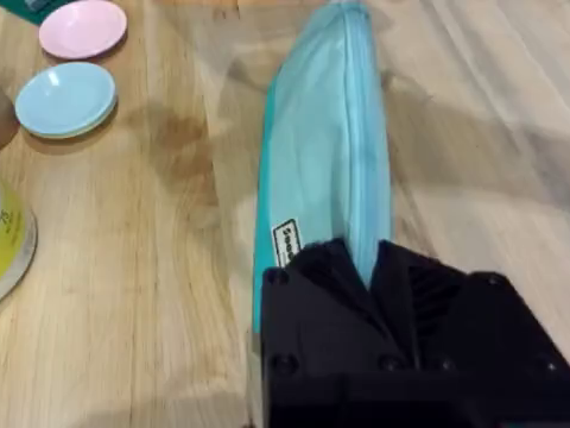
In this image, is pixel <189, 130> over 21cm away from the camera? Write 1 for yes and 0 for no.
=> 1
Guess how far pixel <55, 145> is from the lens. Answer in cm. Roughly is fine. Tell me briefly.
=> Approximately 33cm.
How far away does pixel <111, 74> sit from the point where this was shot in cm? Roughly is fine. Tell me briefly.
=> 37cm or so.
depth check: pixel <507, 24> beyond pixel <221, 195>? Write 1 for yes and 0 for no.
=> 1
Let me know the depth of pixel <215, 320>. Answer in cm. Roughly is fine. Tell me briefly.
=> Maybe 26cm.
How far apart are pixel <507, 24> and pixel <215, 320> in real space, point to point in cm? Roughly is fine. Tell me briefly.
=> 37cm
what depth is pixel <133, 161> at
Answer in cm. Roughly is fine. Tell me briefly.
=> 32cm.
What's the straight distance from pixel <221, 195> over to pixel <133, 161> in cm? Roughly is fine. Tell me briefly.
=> Estimated: 8cm.
